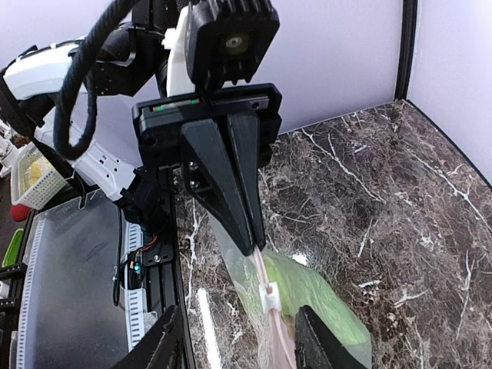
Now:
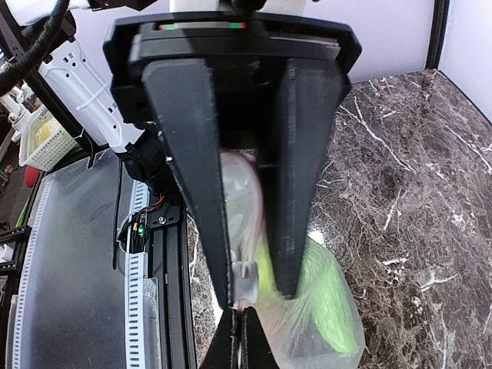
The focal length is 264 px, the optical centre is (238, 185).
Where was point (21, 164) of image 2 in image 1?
[14, 203]
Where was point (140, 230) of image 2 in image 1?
[136, 268]
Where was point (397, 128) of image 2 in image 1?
[367, 162]
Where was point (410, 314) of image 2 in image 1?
[386, 328]
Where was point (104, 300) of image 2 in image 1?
[107, 334]
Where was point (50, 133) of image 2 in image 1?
[40, 172]
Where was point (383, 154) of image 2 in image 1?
[355, 187]
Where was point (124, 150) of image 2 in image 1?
[120, 195]
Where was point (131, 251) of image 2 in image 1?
[129, 288]
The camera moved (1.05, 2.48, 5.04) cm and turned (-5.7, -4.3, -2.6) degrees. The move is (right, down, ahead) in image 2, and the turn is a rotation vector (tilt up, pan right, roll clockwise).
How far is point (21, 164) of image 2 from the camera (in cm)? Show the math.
Match in image 1: (14, 203)
Lens distortion: too large to triangulate
Depth ≈ 60.8 cm
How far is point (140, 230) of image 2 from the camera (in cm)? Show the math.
Match in image 1: (136, 268)
Lens distortion: too large to triangulate
Depth ≈ 48.0 cm
